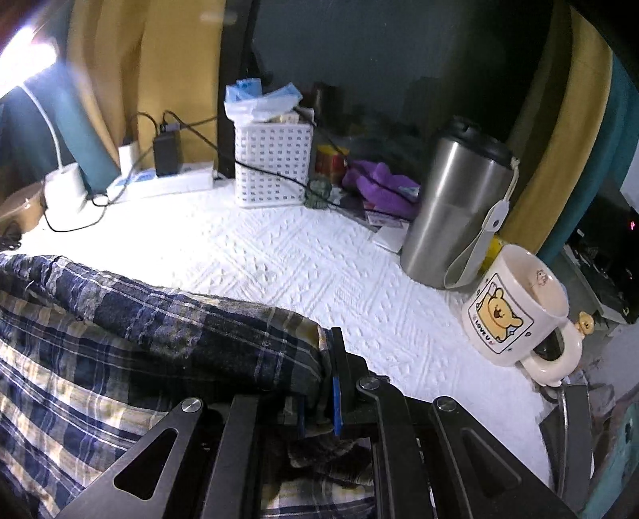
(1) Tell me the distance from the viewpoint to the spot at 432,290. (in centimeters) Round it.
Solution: 24 centimeters
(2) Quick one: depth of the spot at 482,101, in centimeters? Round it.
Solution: 36 centimeters
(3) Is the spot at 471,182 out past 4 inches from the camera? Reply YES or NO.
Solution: YES
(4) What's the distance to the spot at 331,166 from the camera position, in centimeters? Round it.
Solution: 38 centimeters
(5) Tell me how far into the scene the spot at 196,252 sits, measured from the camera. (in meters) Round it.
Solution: 0.24 meters
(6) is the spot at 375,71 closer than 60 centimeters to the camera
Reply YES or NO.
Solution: YES
